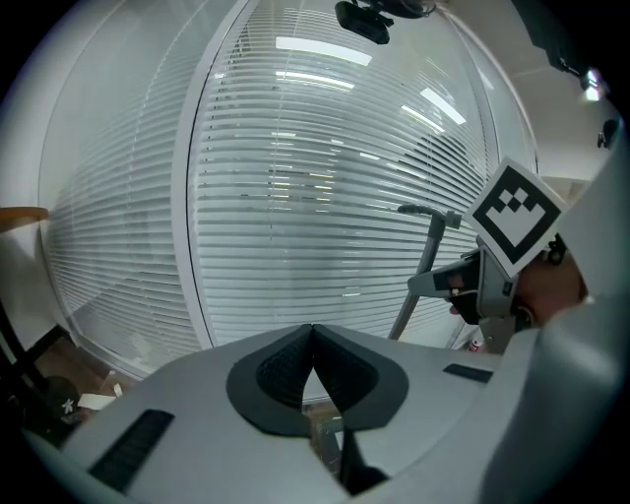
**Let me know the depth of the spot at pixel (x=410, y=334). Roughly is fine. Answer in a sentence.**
I'd estimate 449 millimeters.

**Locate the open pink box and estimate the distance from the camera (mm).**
I can't answer that: there isn't an open pink box in the photo.

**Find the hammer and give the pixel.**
(x=430, y=251)

